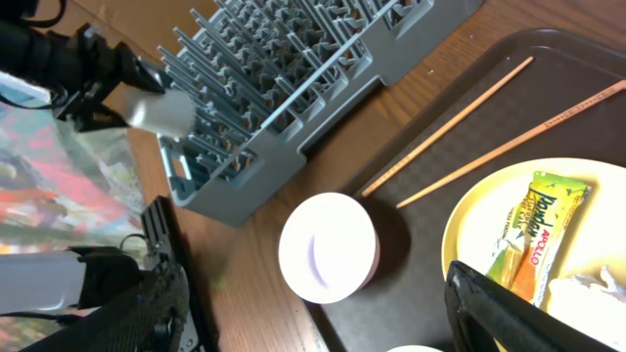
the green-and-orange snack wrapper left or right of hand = right
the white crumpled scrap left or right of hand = right
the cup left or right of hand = left
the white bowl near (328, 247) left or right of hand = right
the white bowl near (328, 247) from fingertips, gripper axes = right 0.020 m, down 0.172 m, forward 0.245 m
